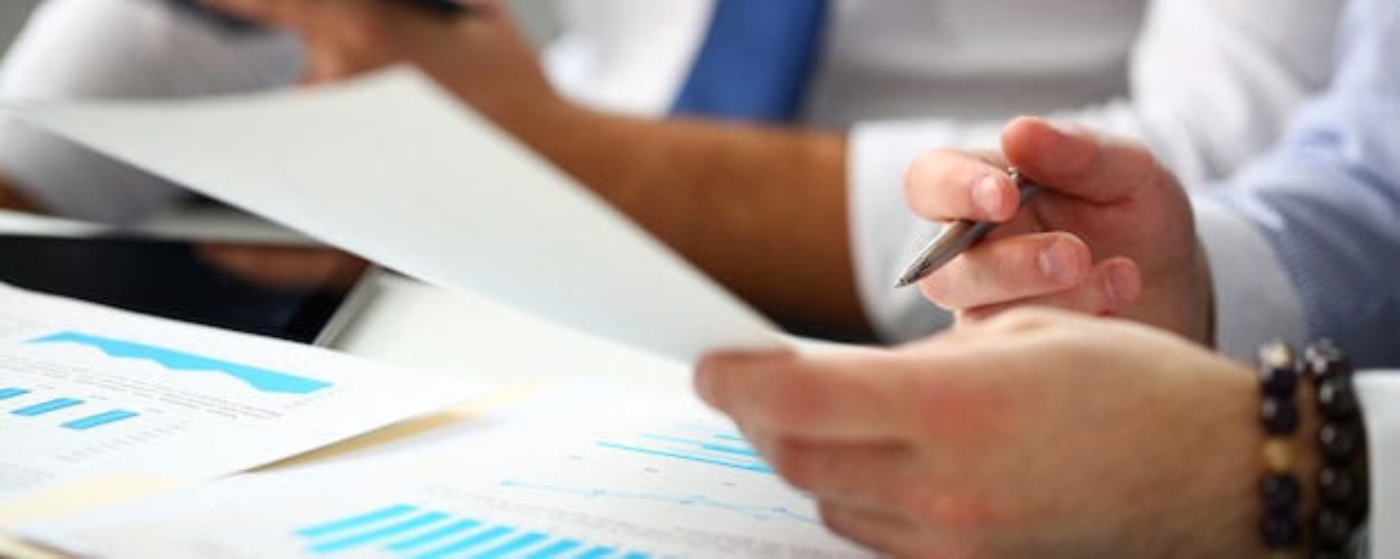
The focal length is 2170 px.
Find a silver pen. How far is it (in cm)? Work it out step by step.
Pixel: (958, 238)
Opposite edges: (895, 287), (1034, 184)
Apparent span = √((1034 − 895)² + (287 − 184)²) = 173 px
Actual span ≈ 6.0 cm
Distance from the camera = focal length × actual span / apparent span = 2170 × 6.0 / 173 = 75.3 cm
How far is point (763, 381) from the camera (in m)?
0.587
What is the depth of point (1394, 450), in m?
0.640
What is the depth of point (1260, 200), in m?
0.968
